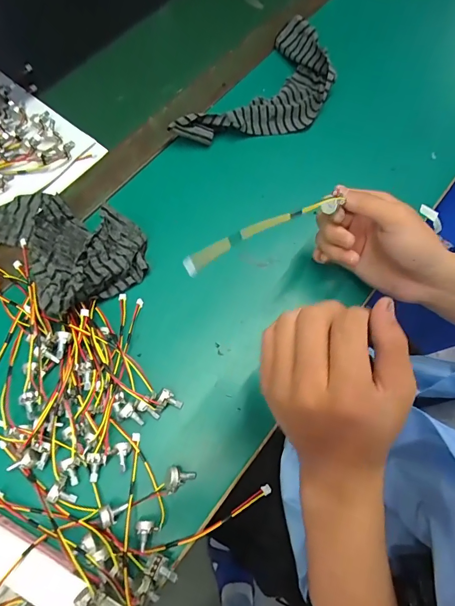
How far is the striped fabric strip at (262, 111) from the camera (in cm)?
46.5
